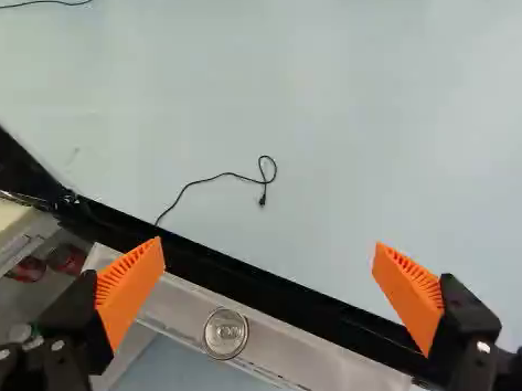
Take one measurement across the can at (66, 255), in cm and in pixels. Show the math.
Real size ≈ 6.1 cm
Edges: (60, 272), (71, 244)
Size in the image = √((71 − 60)² + (272 − 244)²) = 30 px
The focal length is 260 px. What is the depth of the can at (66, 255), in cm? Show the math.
Distance from the camera = focal length × real size ÷ size in the image = 260 × 6.1 ÷ 30 = 52.9 cm
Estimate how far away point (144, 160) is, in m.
1.310
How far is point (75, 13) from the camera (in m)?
1.899
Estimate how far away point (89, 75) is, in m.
1.586
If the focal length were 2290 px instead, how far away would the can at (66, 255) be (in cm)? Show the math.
Distance from the camera = focal length × real size ÷ size in the image = 2290 × 6.1 ÷ 30 = 465.6 cm
